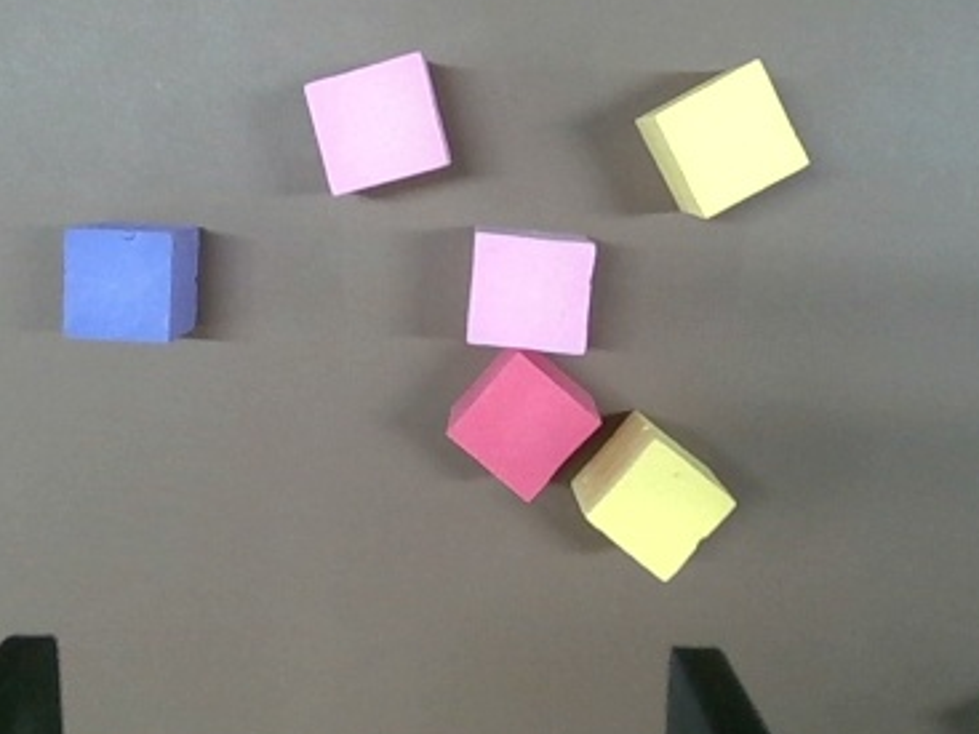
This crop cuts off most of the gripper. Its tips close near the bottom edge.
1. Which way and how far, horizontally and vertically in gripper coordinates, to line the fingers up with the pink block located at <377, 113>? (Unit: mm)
17 mm left, then 130 mm up
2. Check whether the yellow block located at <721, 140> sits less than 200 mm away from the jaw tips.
no
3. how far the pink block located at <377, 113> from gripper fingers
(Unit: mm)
~404 mm
